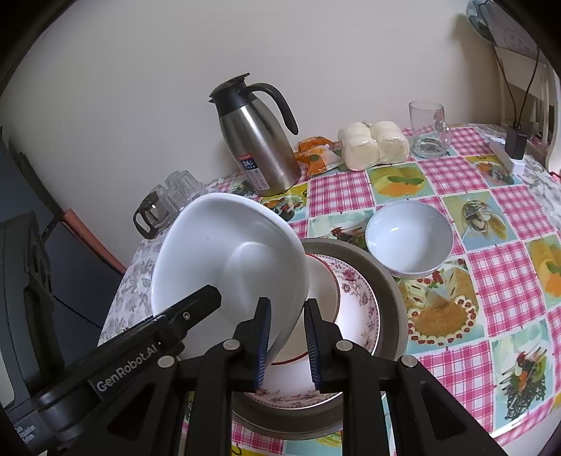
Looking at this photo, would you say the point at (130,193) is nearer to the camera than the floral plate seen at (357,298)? no
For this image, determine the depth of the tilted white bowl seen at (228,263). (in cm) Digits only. 16.8
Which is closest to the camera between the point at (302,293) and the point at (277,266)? point at (302,293)
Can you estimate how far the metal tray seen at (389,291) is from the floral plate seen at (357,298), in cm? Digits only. 3.9
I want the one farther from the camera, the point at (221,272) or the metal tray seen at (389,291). metal tray seen at (389,291)
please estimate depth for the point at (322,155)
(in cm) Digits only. 43.7
